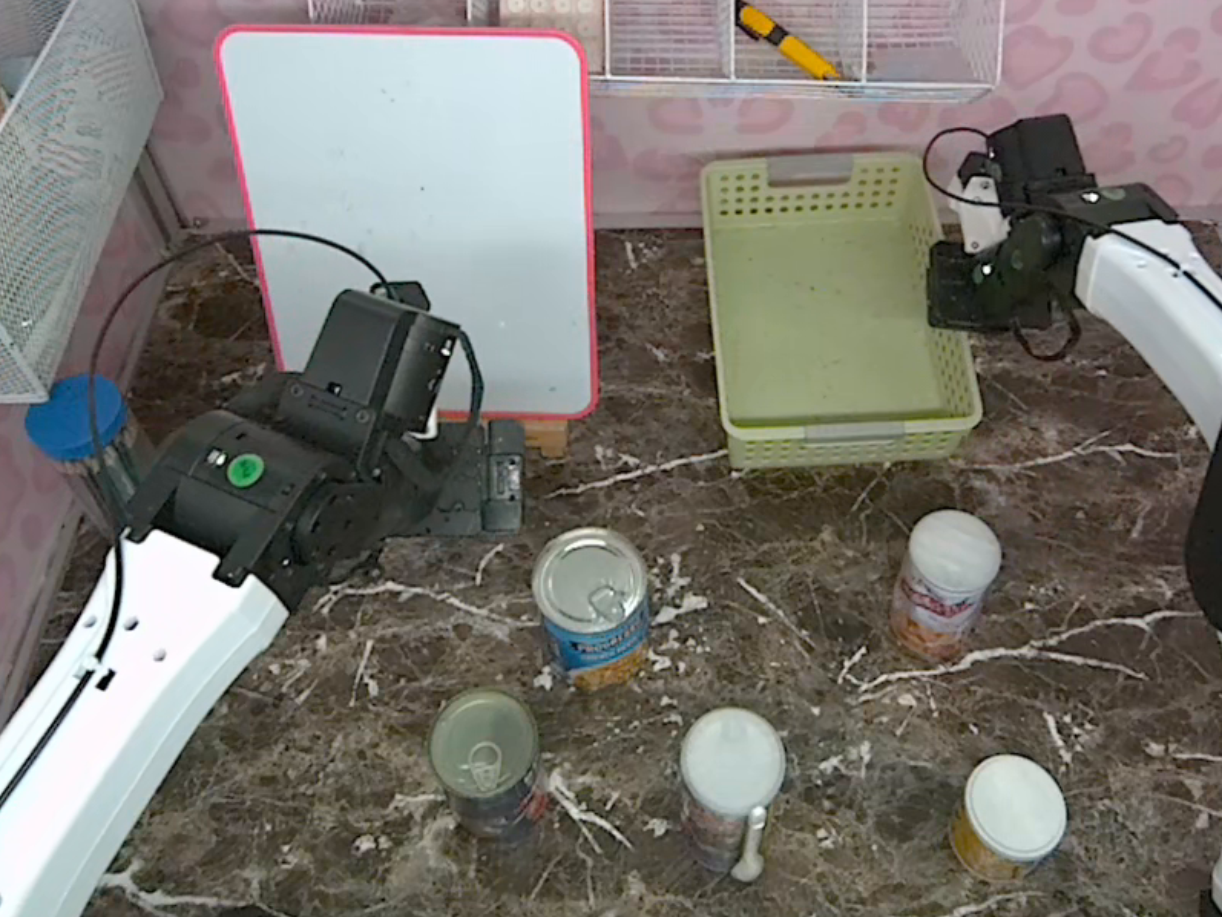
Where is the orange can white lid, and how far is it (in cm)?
(1011, 816), 77.8 cm
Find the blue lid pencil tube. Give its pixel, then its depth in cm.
(68, 425), 83.2 cm
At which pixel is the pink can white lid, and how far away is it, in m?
(954, 554), 0.849 m
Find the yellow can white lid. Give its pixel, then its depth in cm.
(733, 761), 73.8 cm
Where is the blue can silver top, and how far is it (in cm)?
(597, 634), 82.6 cm
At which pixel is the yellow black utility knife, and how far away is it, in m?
(762, 25), 1.004 m
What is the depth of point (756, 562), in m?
0.981
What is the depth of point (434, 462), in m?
0.645
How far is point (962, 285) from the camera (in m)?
0.915
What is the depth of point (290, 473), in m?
0.482
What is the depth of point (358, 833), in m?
0.844
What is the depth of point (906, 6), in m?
1.059
